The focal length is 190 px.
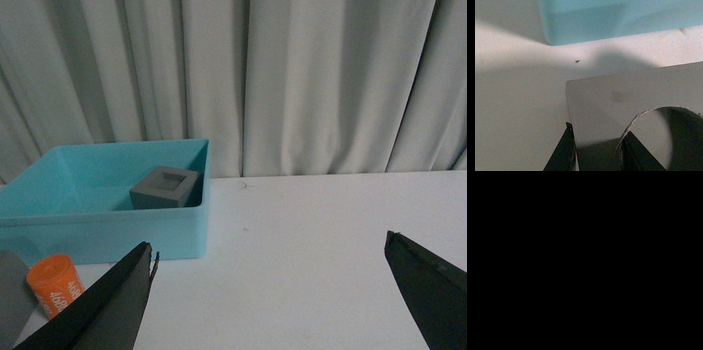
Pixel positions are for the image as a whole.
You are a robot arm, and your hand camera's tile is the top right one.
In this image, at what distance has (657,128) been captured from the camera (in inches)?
4.22

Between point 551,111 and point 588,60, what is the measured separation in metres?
0.062

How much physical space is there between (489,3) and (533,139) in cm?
14.4

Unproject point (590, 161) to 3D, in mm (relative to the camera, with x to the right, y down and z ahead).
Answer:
(1, 34, 86)

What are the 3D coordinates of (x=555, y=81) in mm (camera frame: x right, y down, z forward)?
(-32, -4, 183)

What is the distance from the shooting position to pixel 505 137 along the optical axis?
16.2cm

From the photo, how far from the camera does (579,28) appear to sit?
161 millimetres

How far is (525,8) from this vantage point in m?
0.197

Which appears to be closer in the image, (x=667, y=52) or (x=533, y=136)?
(x=533, y=136)

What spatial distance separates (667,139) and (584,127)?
0.051 meters

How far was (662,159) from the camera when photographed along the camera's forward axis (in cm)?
10.8

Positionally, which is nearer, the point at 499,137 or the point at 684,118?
the point at 684,118

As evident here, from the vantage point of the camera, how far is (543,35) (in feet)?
0.634

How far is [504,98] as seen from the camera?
170 mm

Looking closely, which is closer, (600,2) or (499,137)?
(600,2)

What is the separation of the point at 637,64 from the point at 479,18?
16.6 centimetres

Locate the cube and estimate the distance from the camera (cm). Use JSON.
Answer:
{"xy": [639, 93], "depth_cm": 9.3}

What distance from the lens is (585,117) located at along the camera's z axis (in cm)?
8.8
